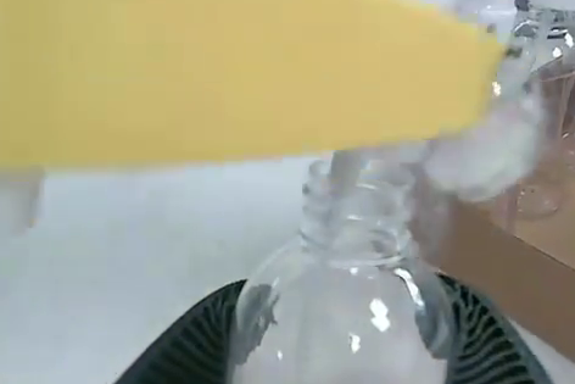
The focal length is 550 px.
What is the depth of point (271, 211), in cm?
29.6
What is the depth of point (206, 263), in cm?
27.3
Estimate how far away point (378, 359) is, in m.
0.095
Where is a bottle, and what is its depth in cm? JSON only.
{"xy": [342, 339], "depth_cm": 9.5}
